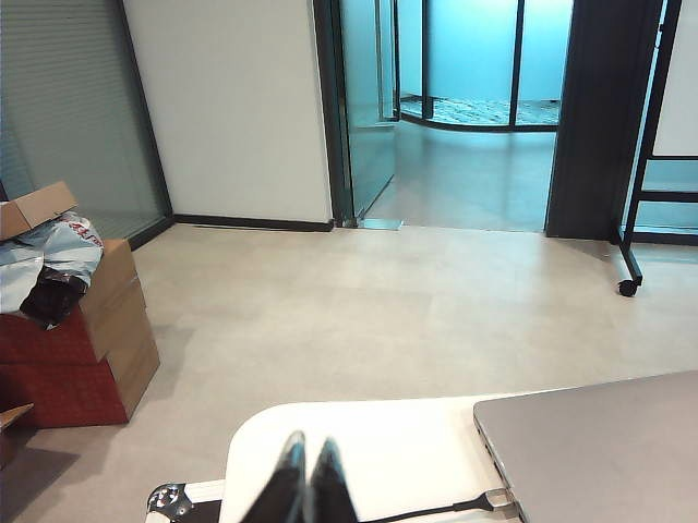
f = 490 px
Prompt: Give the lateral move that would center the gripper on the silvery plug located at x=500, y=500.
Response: 105 mm right, more or less.

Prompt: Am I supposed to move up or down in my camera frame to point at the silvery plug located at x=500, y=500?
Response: It's down.

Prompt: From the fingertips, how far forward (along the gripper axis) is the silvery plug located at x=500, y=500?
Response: That'd be 156 mm.

